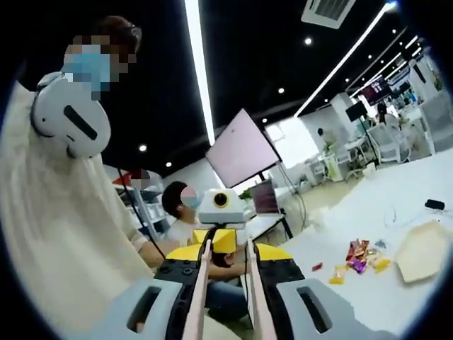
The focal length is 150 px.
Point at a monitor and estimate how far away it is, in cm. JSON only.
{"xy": [241, 152], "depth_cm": 92.4}
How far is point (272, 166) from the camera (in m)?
0.795
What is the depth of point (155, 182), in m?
3.091
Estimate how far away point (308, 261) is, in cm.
46.0
